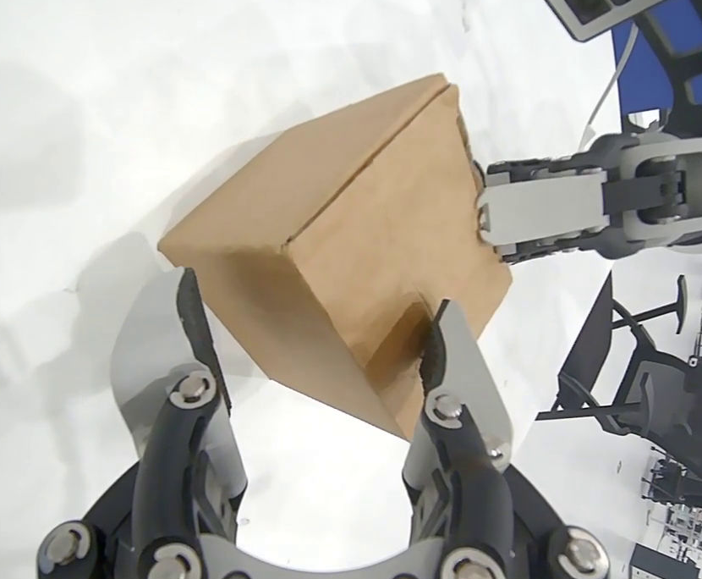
depth diff pixel (682, 547) - pixel (491, 29) - 532.3 cm.
depth diff pixel (13, 376) - pixel (148, 428) - 3.0 cm.
depth diff pixel (490, 333) - pixel (220, 245) - 22.0 cm.
pixel (233, 226) depth value - 11.7 cm.
